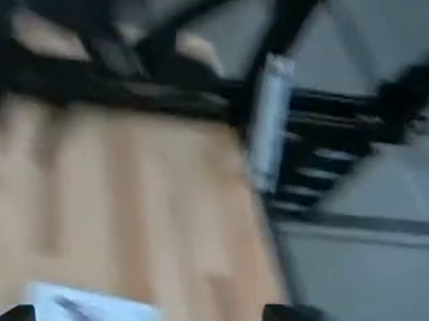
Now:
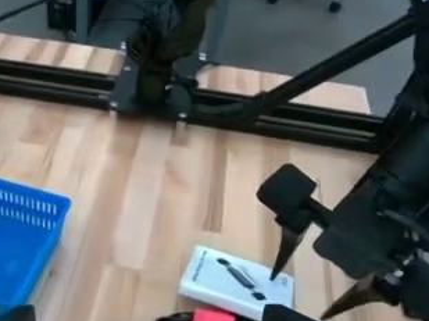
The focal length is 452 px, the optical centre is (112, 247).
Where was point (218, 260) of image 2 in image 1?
[60, 302]
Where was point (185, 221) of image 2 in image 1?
[13, 243]
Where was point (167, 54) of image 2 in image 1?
out of view
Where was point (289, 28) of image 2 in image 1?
out of view
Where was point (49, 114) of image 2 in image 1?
out of view
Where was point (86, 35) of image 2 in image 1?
out of view
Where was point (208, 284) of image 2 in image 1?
out of view
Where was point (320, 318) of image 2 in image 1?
out of view
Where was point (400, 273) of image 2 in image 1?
out of view
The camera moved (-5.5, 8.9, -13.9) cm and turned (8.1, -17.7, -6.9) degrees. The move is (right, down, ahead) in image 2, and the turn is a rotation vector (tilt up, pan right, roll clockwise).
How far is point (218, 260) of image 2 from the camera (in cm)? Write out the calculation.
Same point in image 1: (60, 302)
Lens distortion: small
With the camera's turn undone = (60, 302) rotated by (-8.1, 17.7, 6.9) degrees = (191, 371)
Shift in y = 371 - 260 = 111 px
Pixels from centre = 371 - 247 = 124 px
Depth = (focal length * move down - pixels from centre * move ahead) / shift = (452 * 8.9 - 124 * (-13.9)) / 111 = (4022.8 - (-1723.6)) / 111 = 5746.4 / 111 = 51.8 cm
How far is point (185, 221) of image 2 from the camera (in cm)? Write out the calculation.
Same point in image 1: (13, 243)
Lens distortion: small
With the camera's turn undone = (13, 243) rotated by (-8.1, 17.7, 6.9) degrees = (151, 304)
Shift in y = 304 - 221 = 83 px
Pixels from centre = 304 - 247 = 57 px
Depth = (focal length * move down - pixels from centre * move ahead) / shift = (452 * 8.9 - 57 * (-13.9)) / 83 = (4022.8 - (-792.3)) / 83 = 4815.1 / 83 = 58.0 cm
